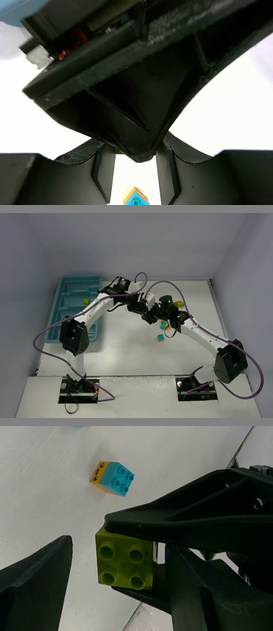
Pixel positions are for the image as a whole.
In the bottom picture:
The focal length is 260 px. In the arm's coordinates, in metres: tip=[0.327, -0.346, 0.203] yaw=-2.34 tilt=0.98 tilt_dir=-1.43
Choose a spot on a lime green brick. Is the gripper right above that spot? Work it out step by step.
Lime green brick: at (124, 562)
Where the gripper would land: (116, 541)
Gap right in the picture ≈ -0.005 m, after correcting for the viewing angle (in raw pixels, the point is right of the landing spot)
Gap up in the picture ≈ -0.008 m
Picture right, in the arm's axes = (cos(yaw), sin(yaw)) = (cos(-2.34), sin(-2.34)) = (-0.696, -0.718)
Picture up, in the arm's axes = (-sin(yaw), cos(yaw)) = (0.718, -0.696)
Move = gap right * picture right + gap up * picture up = -0.005 * (-0.696, -0.718) + (-0.008) * (0.718, -0.696) = (-0.002, 0.009) m
Target = tip + move = (0.327, -0.346) + (-0.002, 0.009) = (0.325, -0.337) m
Distance to move = sqrt((-0.002)^2 + 0.009^2) = 0.009 m
Lined up (within 0.02 m)? 0.009 < 0.02, so yes
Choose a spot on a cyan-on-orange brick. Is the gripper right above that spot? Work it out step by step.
Cyan-on-orange brick: at (113, 477)
Where the gripper would land: (116, 541)
Gap right in the picture ≈ 0.107 m
Gap up in the picture ≈ 0.029 m
Picture right, in the arm's axes = (cos(yaw), sin(yaw)) = (cos(-2.34), sin(-2.34)) = (-0.696, -0.718)
Picture up, in the arm's axes = (-sin(yaw), cos(yaw)) = (0.718, -0.696)
Move = gap right * picture right + gap up * picture up = 0.107 * (-0.696, -0.718) + 0.029 * (0.718, -0.696) = (-0.054, -0.097) m
Target = tip + move = (0.327, -0.346) + (-0.054, -0.097) = (0.273, -0.443) m
Distance to move = sqrt((-0.054)^2 + (-0.097)^2) = 0.111 m
Lined up (within 0.02 m)? 0.111 >= 0.02, so no
